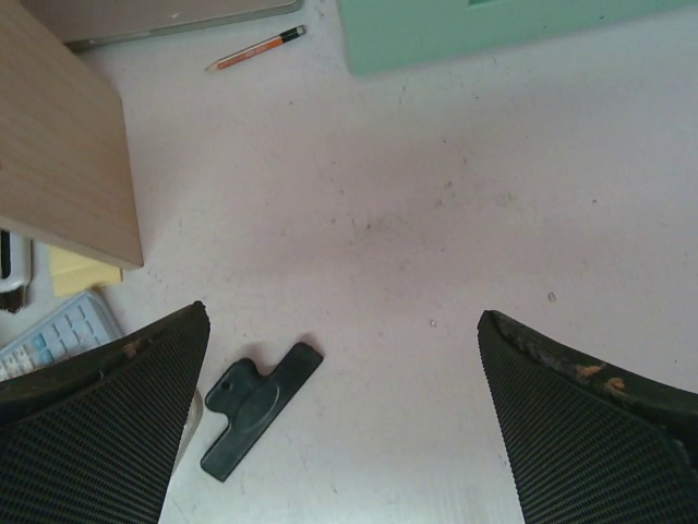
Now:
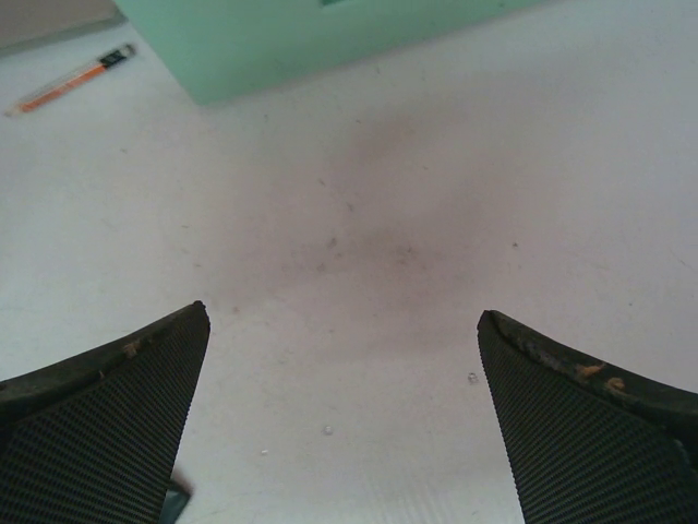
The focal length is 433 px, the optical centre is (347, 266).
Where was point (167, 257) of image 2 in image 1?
[318, 183]
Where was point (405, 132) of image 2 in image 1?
[512, 109]
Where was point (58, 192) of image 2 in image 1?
[238, 128]
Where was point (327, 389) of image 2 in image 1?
[434, 293]
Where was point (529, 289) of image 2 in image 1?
[602, 236]
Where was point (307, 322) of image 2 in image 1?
[422, 242]
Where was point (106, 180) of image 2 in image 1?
[276, 123]
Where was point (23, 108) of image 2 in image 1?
[218, 66]
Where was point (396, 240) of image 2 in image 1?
[498, 189]
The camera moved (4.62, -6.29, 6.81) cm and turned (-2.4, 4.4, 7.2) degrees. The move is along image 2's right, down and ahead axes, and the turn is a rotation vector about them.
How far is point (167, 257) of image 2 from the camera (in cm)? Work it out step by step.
Same point in image 1: (318, 183)
Lens distortion: small
Corrected for the turn = (318, 183) rotated by (2.4, -4.4, -7.2) degrees = (272, 170)
Disparity in x = 272 - 167 = 105 px
Pixels from centre = 272 - 347 = -75 px
Depth = (focal length * move right - pixels from centre * move ahead) / disparity = (433 * 4.62 - (-75) * 6.81) / 105 = (2000.46 - (-510.75)) / 105 = 2511.21 / 105 = 23.9 cm
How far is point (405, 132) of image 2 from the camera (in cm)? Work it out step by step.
Same point in image 1: (512, 109)
Lens distortion: small
Corrected for the turn = (512, 109) rotated by (2.4, -4.4, -7.2) degrees = (456, 75)
Disparity in y = 75 - 132 = -57 px
Pixels from centre = 75 - 266 = -191 px
Depth = (focal length * move down - pixels from centre * move ahead) / disparity = (433 * (-6.29) - (-191) * 6.81) / (-57) = (-2723.57 - (-1300.71)) / (-57) = -1422.86 / (-57) = 25.0 cm
